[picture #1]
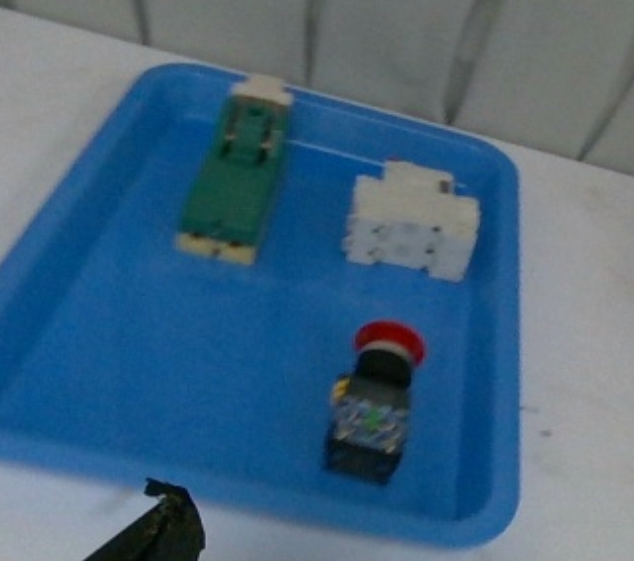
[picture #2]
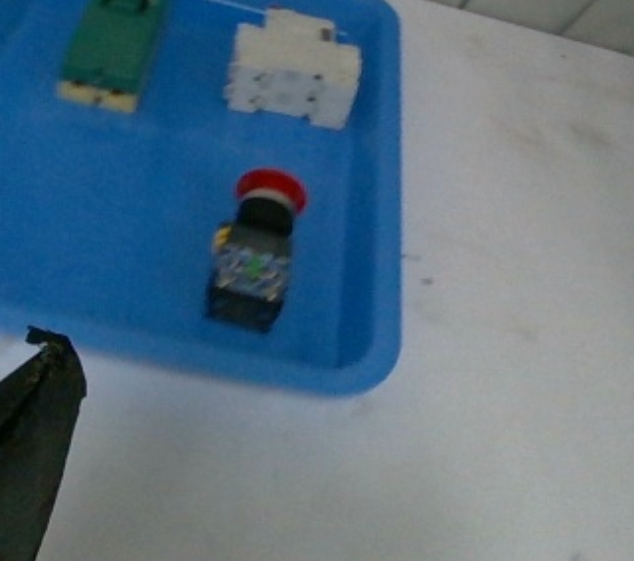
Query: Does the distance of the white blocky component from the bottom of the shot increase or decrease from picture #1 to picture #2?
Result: Increase.
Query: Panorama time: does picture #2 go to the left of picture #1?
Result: No.
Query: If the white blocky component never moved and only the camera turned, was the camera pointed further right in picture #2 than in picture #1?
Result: Yes.
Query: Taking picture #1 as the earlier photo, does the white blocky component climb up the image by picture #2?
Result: Yes.
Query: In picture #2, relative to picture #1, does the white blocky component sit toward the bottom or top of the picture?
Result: Top.
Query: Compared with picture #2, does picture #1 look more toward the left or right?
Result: Left.
